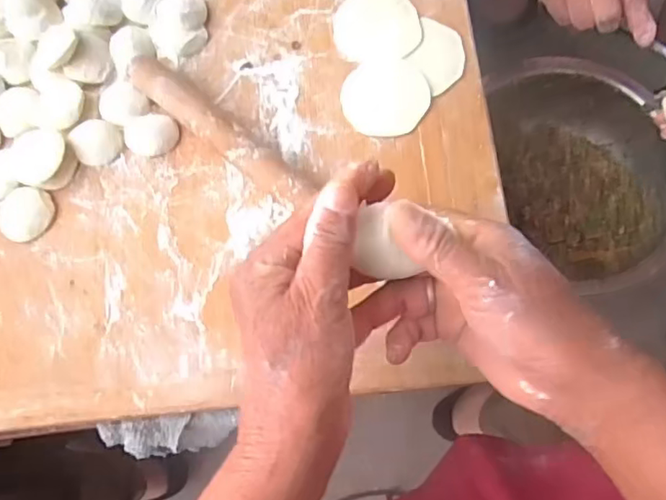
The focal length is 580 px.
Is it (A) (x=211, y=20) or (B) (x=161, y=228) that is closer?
(B) (x=161, y=228)

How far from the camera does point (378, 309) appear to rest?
0.988 feet

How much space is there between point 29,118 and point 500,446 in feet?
1.598

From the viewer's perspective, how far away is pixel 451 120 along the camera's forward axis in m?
0.442

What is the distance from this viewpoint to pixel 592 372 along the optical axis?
0.234 m

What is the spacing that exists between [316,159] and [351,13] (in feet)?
0.455

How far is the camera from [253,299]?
0.841 feet

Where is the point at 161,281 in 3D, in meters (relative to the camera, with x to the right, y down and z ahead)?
(-0.120, 0.022, 0.415)

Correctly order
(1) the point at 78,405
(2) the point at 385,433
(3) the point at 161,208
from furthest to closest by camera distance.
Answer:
(2) the point at 385,433 → (3) the point at 161,208 → (1) the point at 78,405

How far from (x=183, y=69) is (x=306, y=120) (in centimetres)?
11.3

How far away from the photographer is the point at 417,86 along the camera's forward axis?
1.478 feet

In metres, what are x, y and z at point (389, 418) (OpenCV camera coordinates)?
(0.088, 0.258, 0.884)

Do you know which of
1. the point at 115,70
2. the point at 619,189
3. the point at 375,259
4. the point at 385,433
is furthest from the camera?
the point at 385,433

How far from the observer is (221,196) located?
43.3cm

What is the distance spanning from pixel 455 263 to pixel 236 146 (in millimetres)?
218

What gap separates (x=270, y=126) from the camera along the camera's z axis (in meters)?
0.451

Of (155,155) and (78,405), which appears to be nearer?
(78,405)

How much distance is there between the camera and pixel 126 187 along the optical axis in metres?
0.442

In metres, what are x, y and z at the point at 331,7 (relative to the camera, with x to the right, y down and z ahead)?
(-0.001, -0.204, 0.487)

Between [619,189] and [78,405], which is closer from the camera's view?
[78,405]

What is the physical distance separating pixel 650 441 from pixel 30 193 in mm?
426

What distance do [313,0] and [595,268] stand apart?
0.422 m

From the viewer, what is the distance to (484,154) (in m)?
0.429
